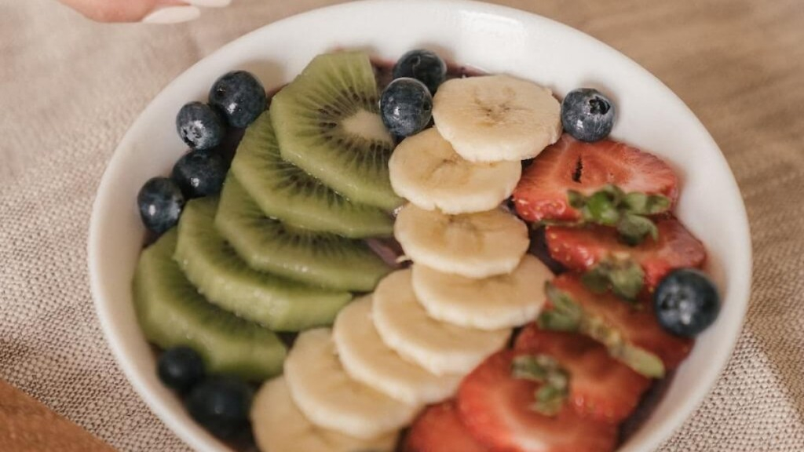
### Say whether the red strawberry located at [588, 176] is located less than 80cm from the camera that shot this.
yes

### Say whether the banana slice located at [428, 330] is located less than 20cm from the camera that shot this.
no

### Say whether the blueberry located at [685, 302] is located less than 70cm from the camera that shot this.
yes

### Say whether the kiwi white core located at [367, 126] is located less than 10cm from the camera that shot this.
no

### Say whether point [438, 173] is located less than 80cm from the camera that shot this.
yes

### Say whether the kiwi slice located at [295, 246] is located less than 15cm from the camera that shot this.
no

